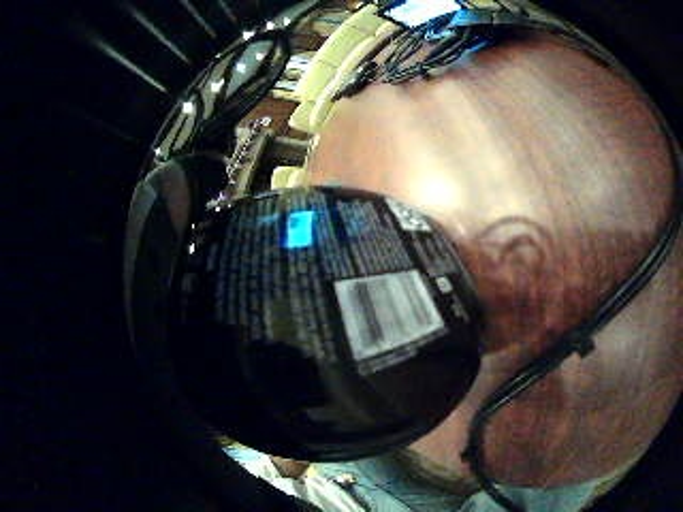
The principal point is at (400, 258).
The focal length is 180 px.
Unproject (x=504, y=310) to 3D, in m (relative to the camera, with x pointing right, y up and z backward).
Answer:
(0.059, -0.029, -0.084)

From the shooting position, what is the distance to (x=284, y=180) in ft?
4.176

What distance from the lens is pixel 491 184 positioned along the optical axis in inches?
3.42

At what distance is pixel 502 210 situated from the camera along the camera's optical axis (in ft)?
0.276

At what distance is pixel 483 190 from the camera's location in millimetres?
91

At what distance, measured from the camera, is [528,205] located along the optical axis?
0.073 meters

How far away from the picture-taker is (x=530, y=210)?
0.239 ft

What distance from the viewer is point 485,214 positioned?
0.092 meters

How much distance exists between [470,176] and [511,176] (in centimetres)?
2.6

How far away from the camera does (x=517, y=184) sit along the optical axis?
0.076 metres

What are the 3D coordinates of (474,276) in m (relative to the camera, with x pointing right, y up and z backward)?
(0.044, -0.011, -0.099)

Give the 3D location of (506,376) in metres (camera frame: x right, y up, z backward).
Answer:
(0.065, -0.072, -0.077)

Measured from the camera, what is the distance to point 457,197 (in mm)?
104
